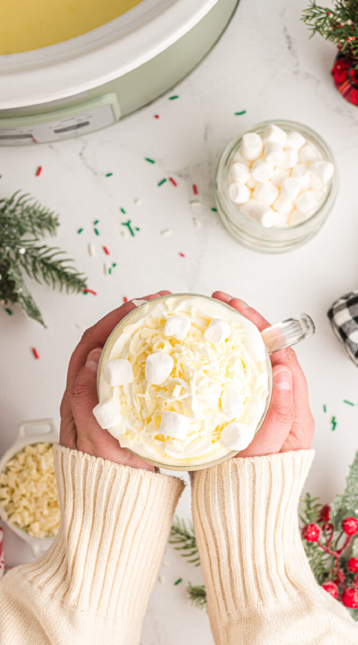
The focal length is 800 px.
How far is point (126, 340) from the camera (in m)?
0.37
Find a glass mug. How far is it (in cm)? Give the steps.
Position in the image: (269, 344)
Opposite edges: (99, 398), (313, 328)
Span in pixels = √((313 - 99)² + (398 - 328)²) = 225 px
Real span ≈ 11.4 cm
Depth = focal length × real span / span in pixels = 800 × 11.4 / 225 = 40.5 cm
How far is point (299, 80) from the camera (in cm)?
53.5
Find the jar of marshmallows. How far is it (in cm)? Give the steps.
Position in the image: (276, 186)
Opposite edges: (254, 248), (297, 123)
Span in pixels = √((297 - 254)² + (248 - 123)²) = 132 px
Real span ≈ 8.1 cm
Depth = focal length × real span / span in pixels = 800 × 8.1 / 132 = 49.1 cm
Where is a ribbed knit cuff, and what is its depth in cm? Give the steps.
Position in the image: (107, 536)
Opposite edges: (95, 613), (117, 464)
Span in pixels = √((117 - 95)² + (613 - 464)²) = 151 px
Real span ≈ 8.0 cm
Depth = focal length × real span / span in pixels = 800 × 8.0 / 151 = 42.4 cm
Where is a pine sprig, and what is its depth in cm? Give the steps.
Position in the image: (184, 540)
Opposite edges: (175, 517), (196, 565)
Span in pixels = √((196 - 175)² + (565 - 517)²) = 52 px
Real span ≈ 3.4 cm
Depth = focal length × real span / span in pixels = 800 × 3.4 / 52 = 52.3 cm
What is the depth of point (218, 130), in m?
0.54
